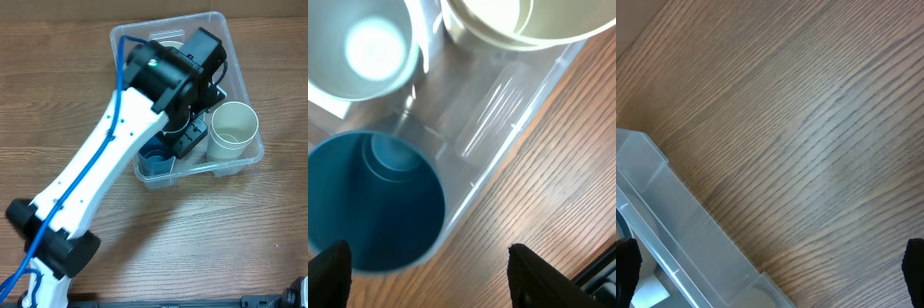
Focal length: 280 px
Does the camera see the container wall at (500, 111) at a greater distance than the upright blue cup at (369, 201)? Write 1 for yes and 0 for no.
1
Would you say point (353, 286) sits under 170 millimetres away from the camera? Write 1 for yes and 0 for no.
0
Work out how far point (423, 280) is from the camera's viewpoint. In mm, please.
around 378 millimetres
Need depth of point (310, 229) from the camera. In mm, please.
around 158 millimetres
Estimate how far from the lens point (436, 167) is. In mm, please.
around 337 millimetres
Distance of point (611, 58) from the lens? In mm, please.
around 325 millimetres
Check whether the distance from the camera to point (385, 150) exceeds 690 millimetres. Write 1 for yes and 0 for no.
0
